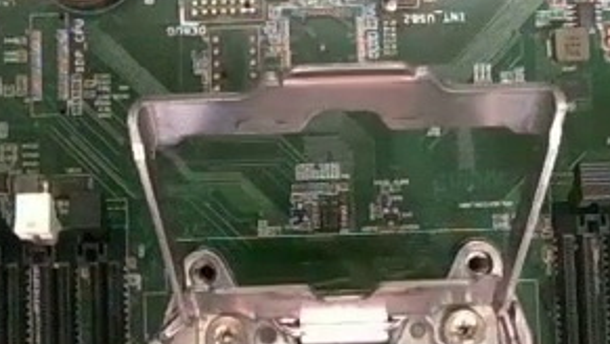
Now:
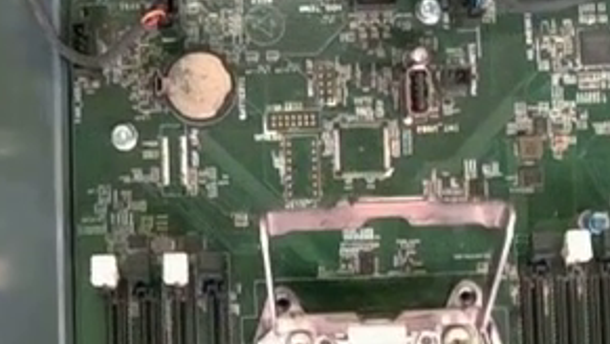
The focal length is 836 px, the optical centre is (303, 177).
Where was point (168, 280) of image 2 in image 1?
[24, 232]
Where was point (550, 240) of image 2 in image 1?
[604, 176]
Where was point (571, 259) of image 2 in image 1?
out of view
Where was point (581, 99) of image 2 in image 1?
out of view
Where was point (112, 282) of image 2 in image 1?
out of view
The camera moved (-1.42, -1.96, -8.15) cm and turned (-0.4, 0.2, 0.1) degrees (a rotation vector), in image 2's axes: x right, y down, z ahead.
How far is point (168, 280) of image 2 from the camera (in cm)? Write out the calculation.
In image 1: (24, 232)
Lens distortion: small
Corrected for the turn = (24, 232) rotated by (0.4, -0.2, -0.1) degrees = (21, 227)
Parallax in x = 21 - 168 = -147 px
Pixels from centre = 21 - 303 = -282 px
Depth = (focal length * move right - pixels from centre * move ahead) / parallax = (836 * (-1.42) - (-282) * (-8.15)) / (-147) = (-1187.12 - 2298.3) / (-147) = -3485.42 / (-147) = 23.7 cm
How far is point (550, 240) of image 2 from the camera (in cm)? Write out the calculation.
In image 1: (604, 176)
Lens distortion: small
Corrected for the turn = (604, 176) rotated by (0.4, -0.2, -0.1) degrees = (601, 170)
Parallax in y = 170 - 240 = -70 px
Pixels from centre = 170 - 177 = -7 px
Depth = (focal length * move down - pixels from centre * move ahead) / parallax = (836 * (-1.96) - (-7) * (-8.15)) / (-70) = (-1638.56 - 57.05) / (-70) = -1695.61 / (-70) = 24.2 cm
